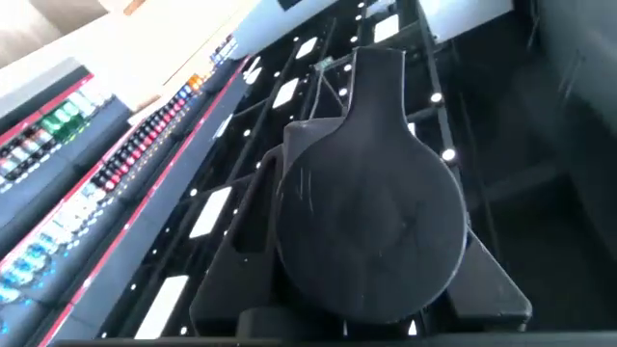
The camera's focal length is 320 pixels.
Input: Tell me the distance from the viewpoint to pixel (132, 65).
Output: about 0.720 m
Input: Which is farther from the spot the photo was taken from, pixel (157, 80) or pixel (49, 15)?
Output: pixel (157, 80)
